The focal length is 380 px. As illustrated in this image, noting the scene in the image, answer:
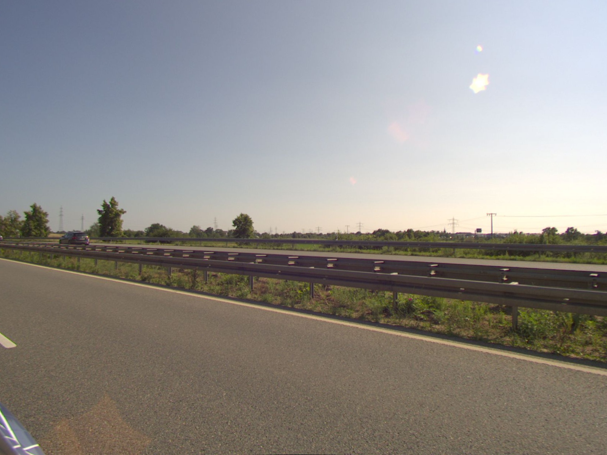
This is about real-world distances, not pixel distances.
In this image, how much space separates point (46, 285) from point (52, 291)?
1509 mm

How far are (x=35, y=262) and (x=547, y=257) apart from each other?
2563 centimetres

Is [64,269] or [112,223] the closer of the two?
[64,269]

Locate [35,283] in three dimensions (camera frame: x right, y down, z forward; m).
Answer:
(-8.15, 1.66, 11.43)

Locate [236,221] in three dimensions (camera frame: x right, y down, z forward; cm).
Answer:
(-683, -59, 3847)

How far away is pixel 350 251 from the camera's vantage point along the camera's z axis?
2513 centimetres

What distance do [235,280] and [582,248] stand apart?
15.8 m

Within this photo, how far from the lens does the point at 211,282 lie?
1101 centimetres

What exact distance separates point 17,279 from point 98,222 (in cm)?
4989

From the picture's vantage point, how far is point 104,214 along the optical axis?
57551 millimetres

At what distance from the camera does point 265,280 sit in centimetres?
930

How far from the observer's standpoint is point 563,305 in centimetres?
496

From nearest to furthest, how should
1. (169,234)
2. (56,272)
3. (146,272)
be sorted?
(146,272) < (56,272) < (169,234)

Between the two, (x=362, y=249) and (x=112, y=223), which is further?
(x=112, y=223)

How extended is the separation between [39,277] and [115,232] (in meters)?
48.5

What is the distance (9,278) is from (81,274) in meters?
2.14

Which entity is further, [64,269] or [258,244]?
[258,244]

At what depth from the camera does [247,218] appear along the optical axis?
126 feet

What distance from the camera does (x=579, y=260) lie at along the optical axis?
17.2 m

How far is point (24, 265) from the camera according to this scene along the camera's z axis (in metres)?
18.3

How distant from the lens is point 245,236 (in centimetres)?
3844

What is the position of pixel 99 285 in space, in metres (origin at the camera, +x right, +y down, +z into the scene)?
(-5.91, 1.63, 10.89)

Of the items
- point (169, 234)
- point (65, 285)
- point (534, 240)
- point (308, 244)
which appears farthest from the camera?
point (169, 234)
